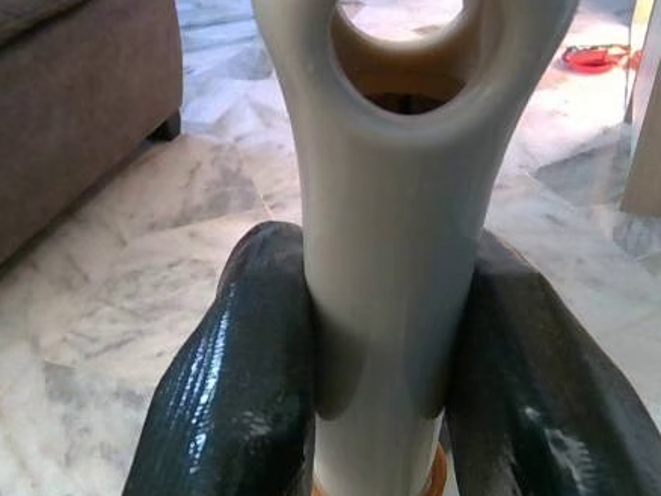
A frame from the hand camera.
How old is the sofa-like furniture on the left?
Can't tell from the photo
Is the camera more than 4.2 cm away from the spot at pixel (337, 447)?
Yes
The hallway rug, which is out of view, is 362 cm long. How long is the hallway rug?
362 cm
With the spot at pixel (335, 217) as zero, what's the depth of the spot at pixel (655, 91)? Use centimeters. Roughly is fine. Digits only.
106
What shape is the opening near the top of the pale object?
Rounded, like an oval
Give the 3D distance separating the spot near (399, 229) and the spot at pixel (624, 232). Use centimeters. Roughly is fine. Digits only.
134
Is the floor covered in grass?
No, it looks like marble
